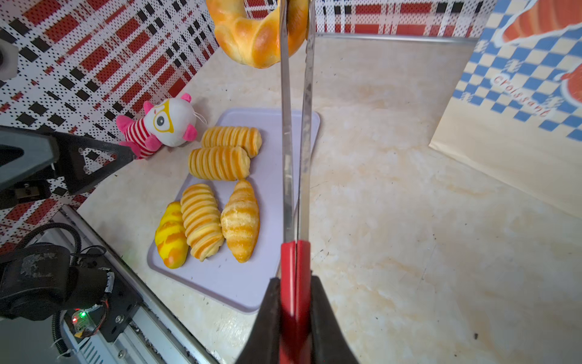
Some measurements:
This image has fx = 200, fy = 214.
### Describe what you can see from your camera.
A gripper holds a curved golden bread-like item above a light table, where several ridged rolls sit on a purple-grey tray beside a pink and white striped plush toy, with a blue and white checkered item at the right.

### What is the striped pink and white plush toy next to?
It is next to the purple-grey tray that holds the bread rolls.

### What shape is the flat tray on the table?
The tray is rectangular with rounded corners.

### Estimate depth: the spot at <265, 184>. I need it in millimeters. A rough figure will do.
approximately 407 mm

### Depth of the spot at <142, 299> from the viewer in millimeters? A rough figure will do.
approximately 363 mm

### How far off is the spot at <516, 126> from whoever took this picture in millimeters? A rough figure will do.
approximately 244 mm

